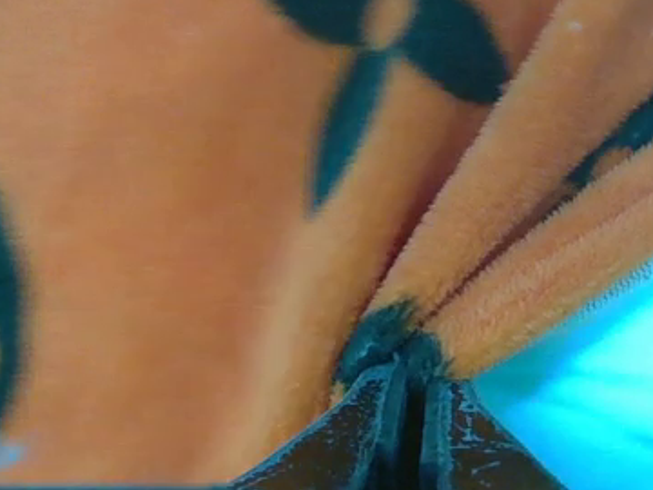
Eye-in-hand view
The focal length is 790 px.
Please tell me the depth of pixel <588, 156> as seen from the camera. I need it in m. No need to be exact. 0.16
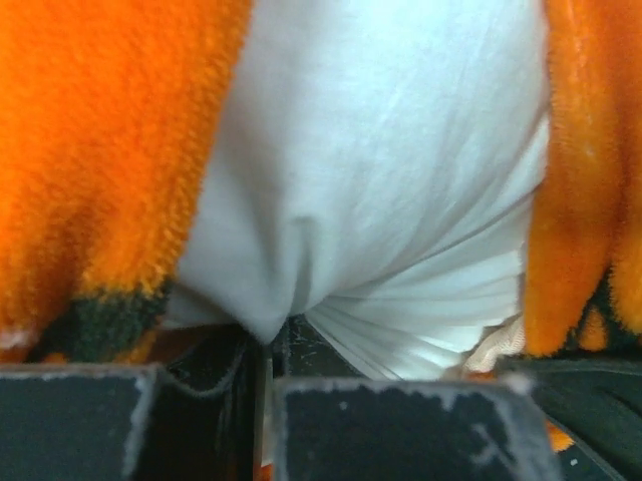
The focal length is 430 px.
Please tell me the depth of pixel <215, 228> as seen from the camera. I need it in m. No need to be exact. 0.09
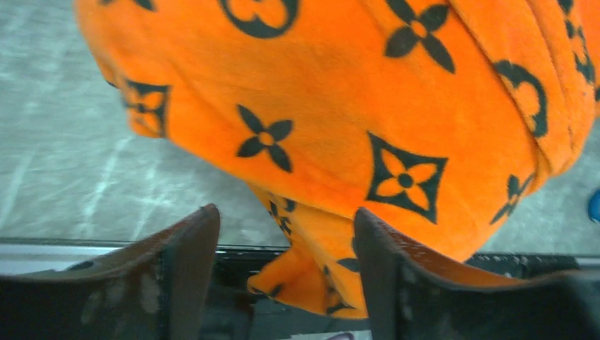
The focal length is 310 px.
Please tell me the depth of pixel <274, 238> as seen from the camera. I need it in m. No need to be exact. 0.41
